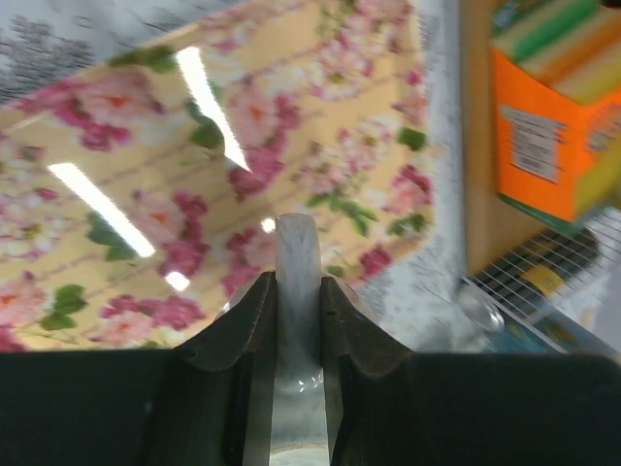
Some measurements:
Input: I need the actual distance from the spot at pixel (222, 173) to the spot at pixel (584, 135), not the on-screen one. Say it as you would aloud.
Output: Twenty-two centimetres.
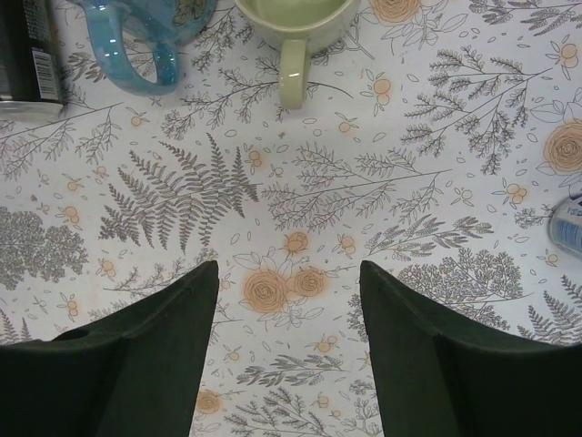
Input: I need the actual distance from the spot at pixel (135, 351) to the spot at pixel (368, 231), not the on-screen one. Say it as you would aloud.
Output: Twenty-six centimetres.
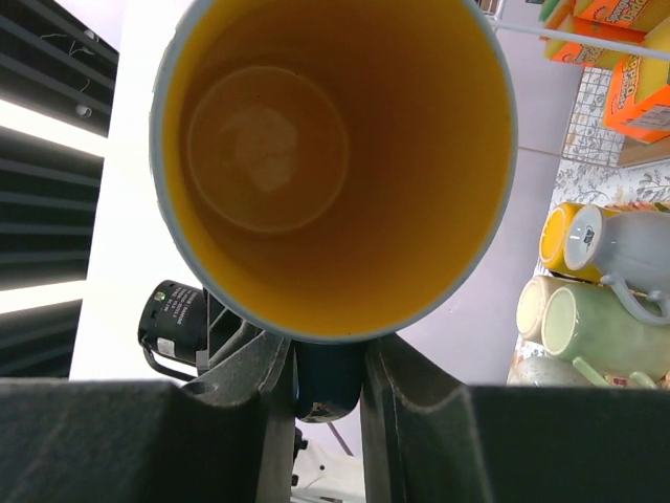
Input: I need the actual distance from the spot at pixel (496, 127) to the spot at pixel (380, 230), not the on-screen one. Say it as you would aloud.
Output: Five centimetres.
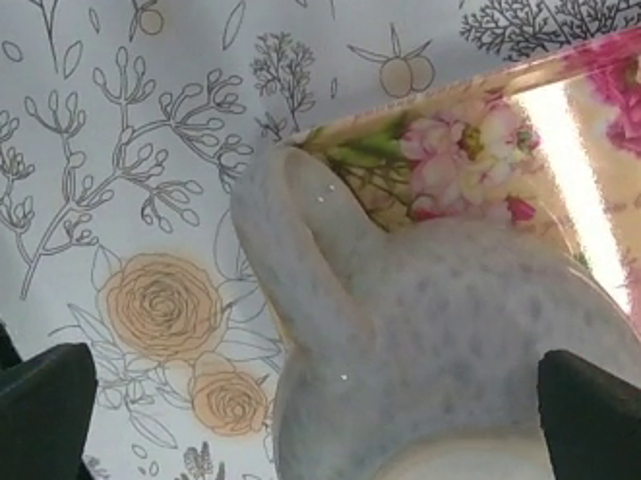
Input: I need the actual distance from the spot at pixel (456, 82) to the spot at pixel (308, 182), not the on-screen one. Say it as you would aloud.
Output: Six centimetres.
